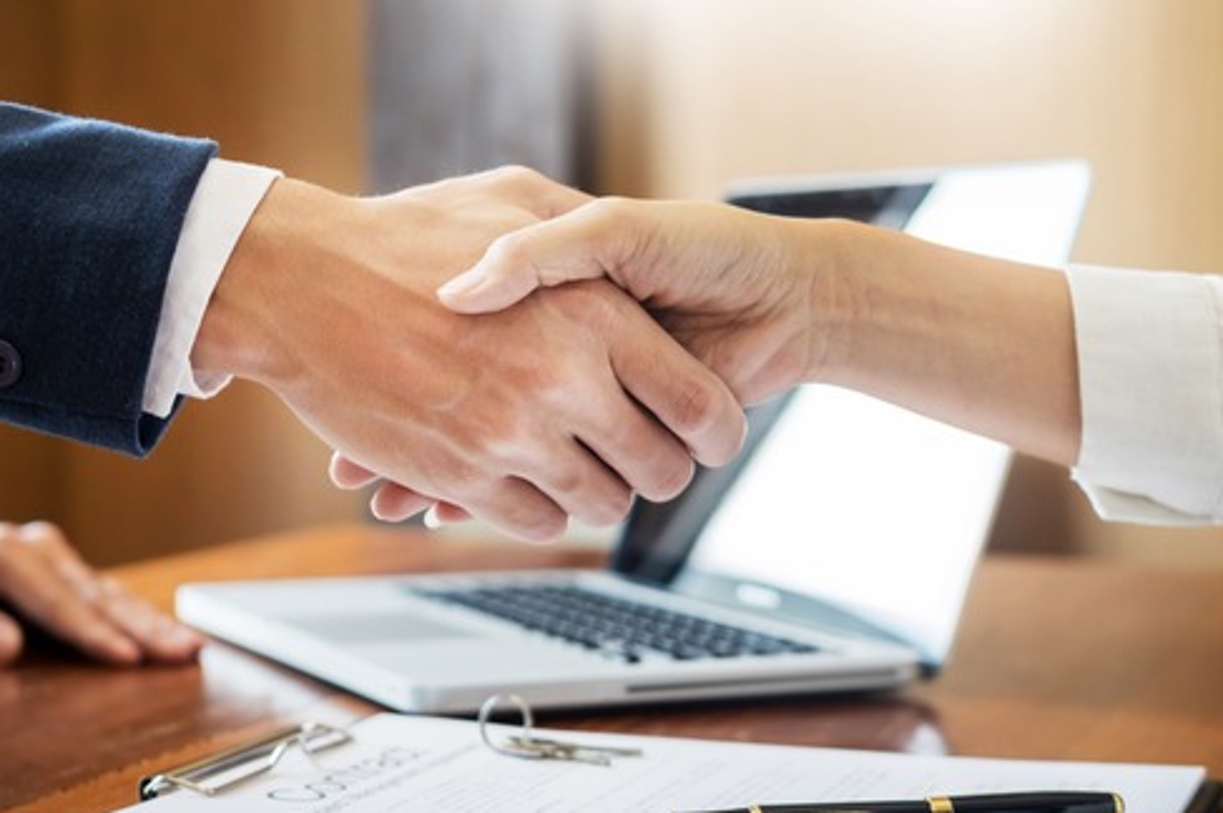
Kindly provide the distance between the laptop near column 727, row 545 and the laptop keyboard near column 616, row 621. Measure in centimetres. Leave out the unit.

11.7

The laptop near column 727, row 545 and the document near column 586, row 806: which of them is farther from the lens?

laptop

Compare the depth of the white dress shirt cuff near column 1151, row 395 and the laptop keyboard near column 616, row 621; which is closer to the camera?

white dress shirt cuff

